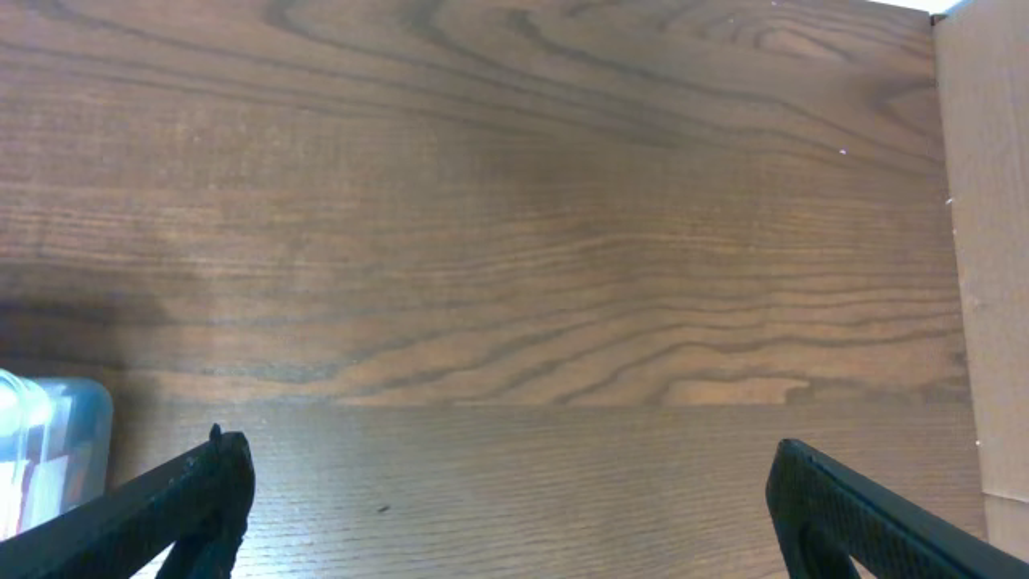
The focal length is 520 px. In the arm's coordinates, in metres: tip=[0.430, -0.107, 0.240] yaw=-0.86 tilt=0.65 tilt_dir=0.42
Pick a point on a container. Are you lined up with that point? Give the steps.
Container: pixel (55, 409)
Where the gripper would land if lowered vertically: (428, 412)
Offset right in the image ≈ -0.178 m
Offset up in the image ≈ 0.004 m
Image right, in the arm's axes = (cos(yaw), sin(yaw)) = (cos(-0.86), sin(-0.86)) = (0.652, -0.758)
Image up, in the arm's axes = (-sin(yaw), cos(yaw)) = (0.758, 0.652)
Move = offset right × image right + offset up × image up = -0.178 × (0.652, -0.758) + 0.004 × (0.758, 0.652) = (-0.113, 0.138) m
Target = tip + move = (0.430, -0.107) + (-0.113, 0.138) = (0.317, 0.031) m
Length of the move = √((-0.113)² + 0.138²) = 0.178 m
Lined up (within 0.02 m)? 0.178 ≥ 0.02, so no
